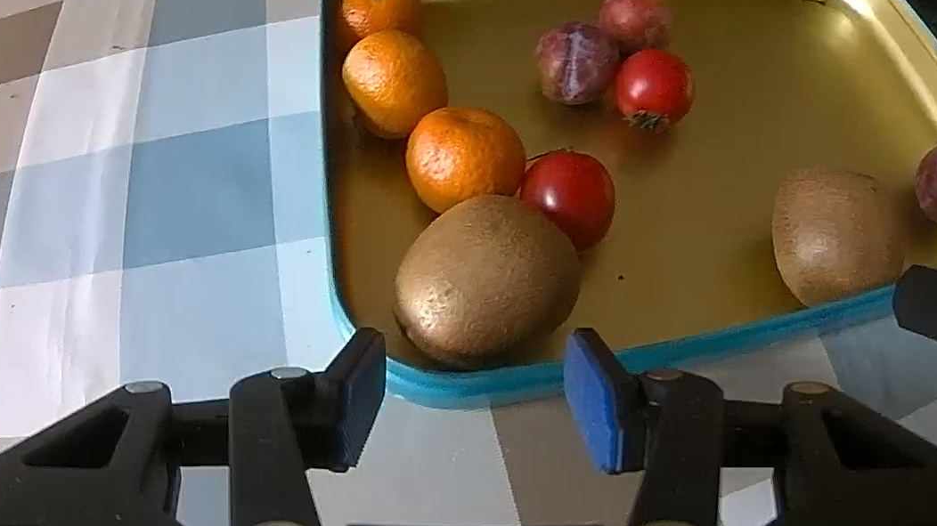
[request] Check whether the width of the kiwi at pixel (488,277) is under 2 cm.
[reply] No
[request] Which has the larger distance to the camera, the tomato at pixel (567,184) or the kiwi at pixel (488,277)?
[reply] The tomato
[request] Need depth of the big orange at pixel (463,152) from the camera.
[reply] 22.8 cm
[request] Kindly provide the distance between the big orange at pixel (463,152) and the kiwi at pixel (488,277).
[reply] 5.4 cm
